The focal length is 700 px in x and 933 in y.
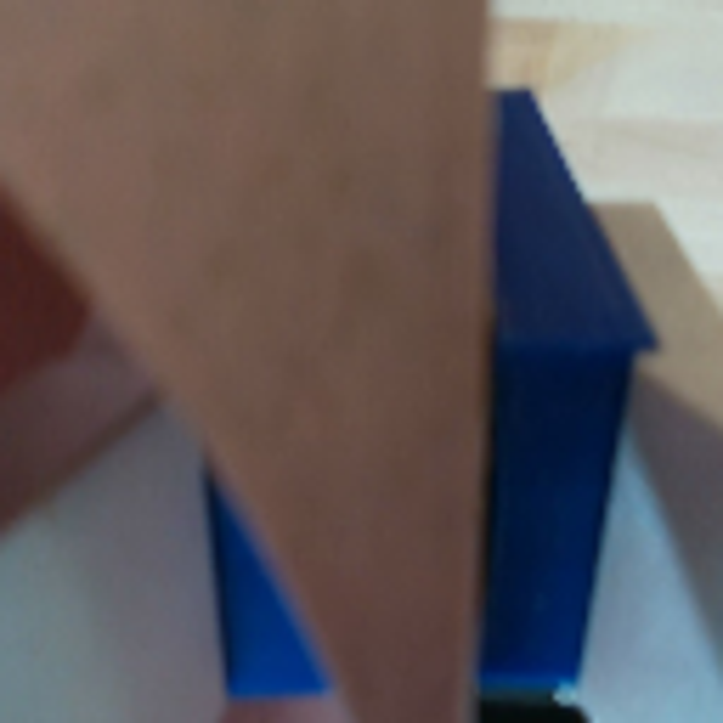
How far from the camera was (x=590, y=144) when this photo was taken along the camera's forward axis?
0.345 m

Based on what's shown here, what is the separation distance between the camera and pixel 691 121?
1.113 feet

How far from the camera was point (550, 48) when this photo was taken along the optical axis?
32.0cm

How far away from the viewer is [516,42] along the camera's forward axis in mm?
322

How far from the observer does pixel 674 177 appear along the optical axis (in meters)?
0.356

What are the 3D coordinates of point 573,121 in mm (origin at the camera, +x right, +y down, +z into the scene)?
(102, -86, 339)

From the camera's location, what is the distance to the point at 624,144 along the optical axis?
0.346 metres

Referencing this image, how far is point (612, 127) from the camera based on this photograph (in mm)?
341

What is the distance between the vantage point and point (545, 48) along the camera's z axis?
0.320 m

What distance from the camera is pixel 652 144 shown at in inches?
13.61
